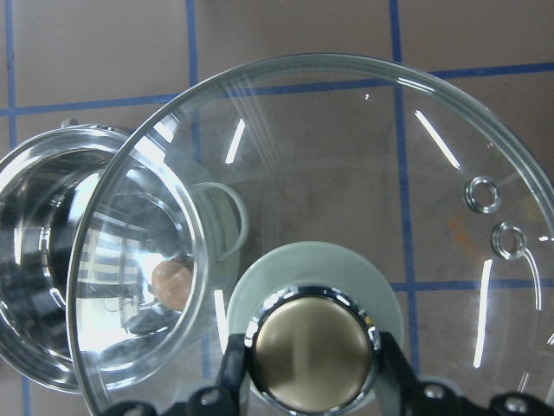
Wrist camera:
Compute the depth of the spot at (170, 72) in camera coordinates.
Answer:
approx. 49.1 centimeters
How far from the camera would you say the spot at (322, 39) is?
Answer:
approx. 47.3 centimeters
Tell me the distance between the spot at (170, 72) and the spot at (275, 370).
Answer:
approx. 43.7 centimeters
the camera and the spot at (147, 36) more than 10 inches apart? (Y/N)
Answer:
Y
